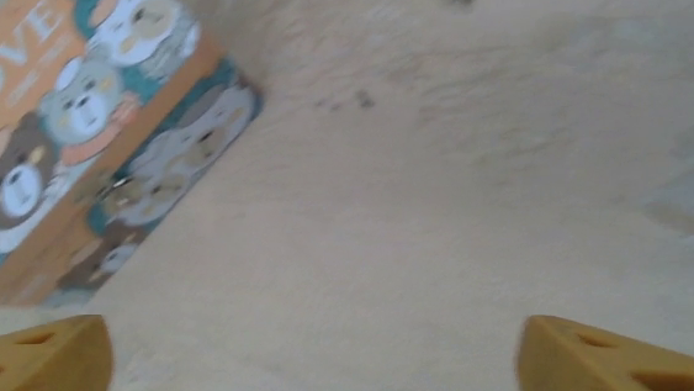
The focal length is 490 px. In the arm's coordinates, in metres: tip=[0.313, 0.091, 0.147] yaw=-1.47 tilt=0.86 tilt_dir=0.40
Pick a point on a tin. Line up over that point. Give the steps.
Tin: at (54, 154)
Going straight down, the gripper lands at: (414, 337)
Offset right in the picture ≈ -0.145 m
Offset up in the picture ≈ 0.078 m
Picture right, in the arm's axes = (cos(yaw), sin(yaw)) = (cos(-1.47), sin(-1.47)) = (0.101, -0.995)
Picture up, in the arm's axes = (-sin(yaw), cos(yaw)) = (0.995, 0.101)
Move = offset right × picture right + offset up × picture up = -0.145 × (0.101, -0.995) + 0.078 × (0.995, 0.101) = (0.063, 0.152) m
Goal = tip + move = (0.313, 0.091) + (0.063, 0.152) = (0.376, 0.243) m
Length of the move = √(0.063² + 0.152²) = 0.165 m
Already lined up (within 0.02 m)? 0.165 ≥ 0.02, so no
